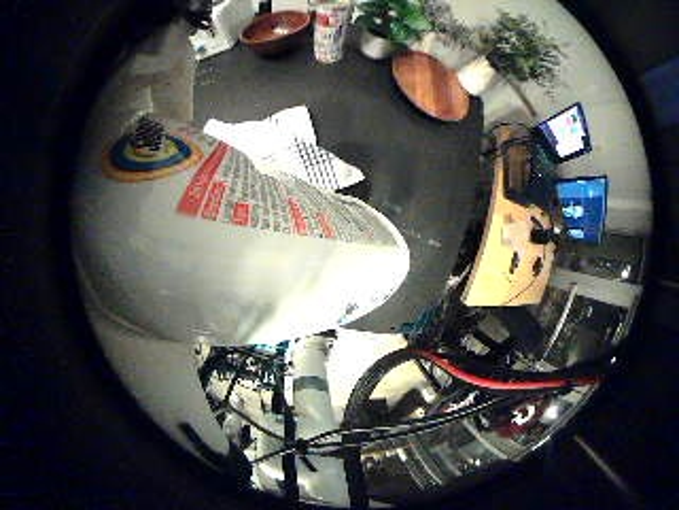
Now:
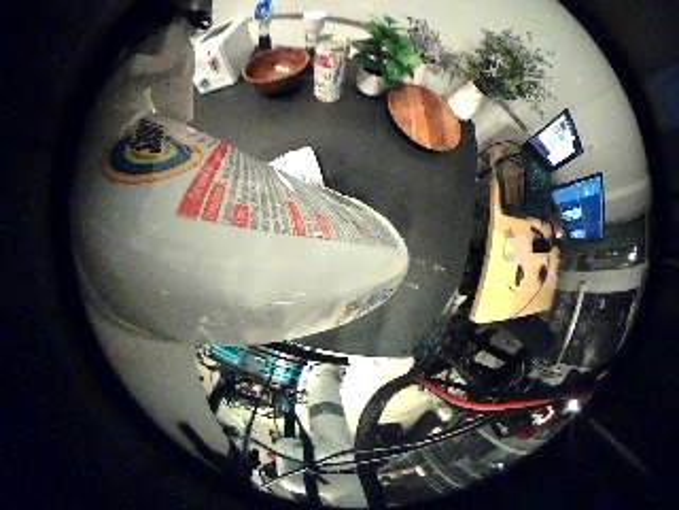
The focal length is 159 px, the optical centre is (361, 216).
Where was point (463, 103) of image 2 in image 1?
[473, 78]
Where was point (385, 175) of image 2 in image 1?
[384, 140]
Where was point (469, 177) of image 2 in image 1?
[474, 153]
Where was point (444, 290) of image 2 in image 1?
[437, 268]
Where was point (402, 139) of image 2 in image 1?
[405, 105]
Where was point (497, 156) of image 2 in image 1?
[504, 137]
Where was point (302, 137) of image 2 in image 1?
[297, 96]
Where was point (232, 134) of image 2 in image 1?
[229, 98]
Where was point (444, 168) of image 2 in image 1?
[448, 139]
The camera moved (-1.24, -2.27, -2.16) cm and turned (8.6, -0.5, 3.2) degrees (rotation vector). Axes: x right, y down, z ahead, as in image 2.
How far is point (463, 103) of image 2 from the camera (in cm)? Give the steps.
In image 1: (473, 78)
Lens distortion: too large to triangulate
Depth ~ 39.0 cm
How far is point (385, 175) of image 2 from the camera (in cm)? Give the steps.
In image 1: (384, 140)
Lens distortion: small
Without the rotation = (384, 140) rotated by (-8.6, 0.5, -3.2) degrees = (381, 166)
Shift in y = 166 - 175 = -9 px, too small to triangulate
Depth ~ 39.2 cm
